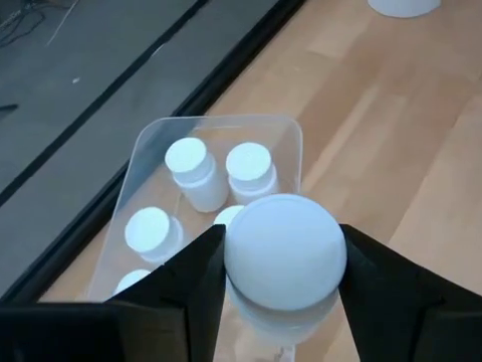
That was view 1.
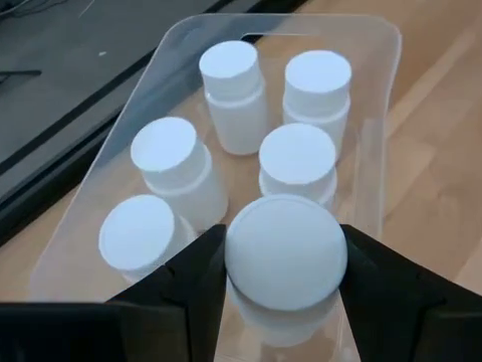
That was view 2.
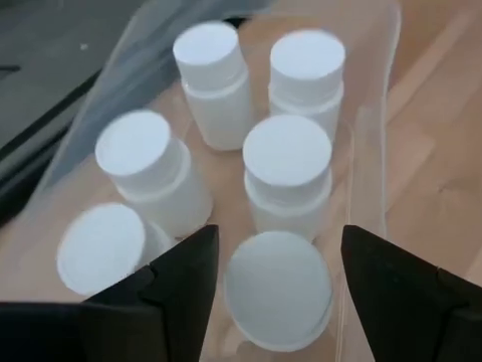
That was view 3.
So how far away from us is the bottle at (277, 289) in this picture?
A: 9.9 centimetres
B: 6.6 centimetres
A: 9.9 centimetres

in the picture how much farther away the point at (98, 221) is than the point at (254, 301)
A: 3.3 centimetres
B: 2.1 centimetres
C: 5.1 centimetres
B: 2.1 centimetres

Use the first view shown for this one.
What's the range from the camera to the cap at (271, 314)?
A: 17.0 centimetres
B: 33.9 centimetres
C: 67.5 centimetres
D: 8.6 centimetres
D: 8.6 centimetres

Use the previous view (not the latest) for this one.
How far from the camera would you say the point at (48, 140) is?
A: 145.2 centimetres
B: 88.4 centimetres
A: 145.2 centimetres

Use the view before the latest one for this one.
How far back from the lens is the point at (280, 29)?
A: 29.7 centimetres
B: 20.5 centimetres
B: 20.5 centimetres

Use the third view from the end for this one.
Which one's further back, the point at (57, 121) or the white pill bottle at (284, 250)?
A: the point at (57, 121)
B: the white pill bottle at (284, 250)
A: the point at (57, 121)

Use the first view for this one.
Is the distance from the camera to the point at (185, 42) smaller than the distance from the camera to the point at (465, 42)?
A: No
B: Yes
A: No

